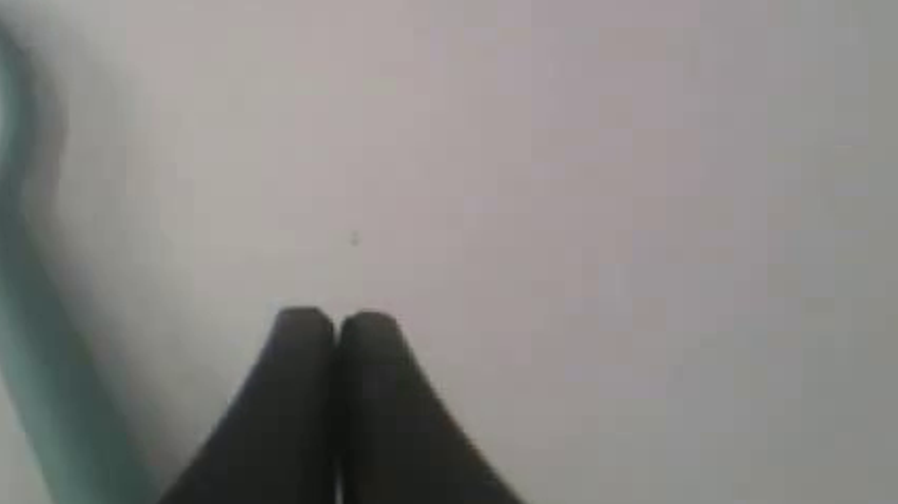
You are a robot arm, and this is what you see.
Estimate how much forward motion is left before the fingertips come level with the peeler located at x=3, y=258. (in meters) 0.134 meters.
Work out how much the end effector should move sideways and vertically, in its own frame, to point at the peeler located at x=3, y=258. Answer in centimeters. Left 8.0 centimeters and down 4.2 centimeters.
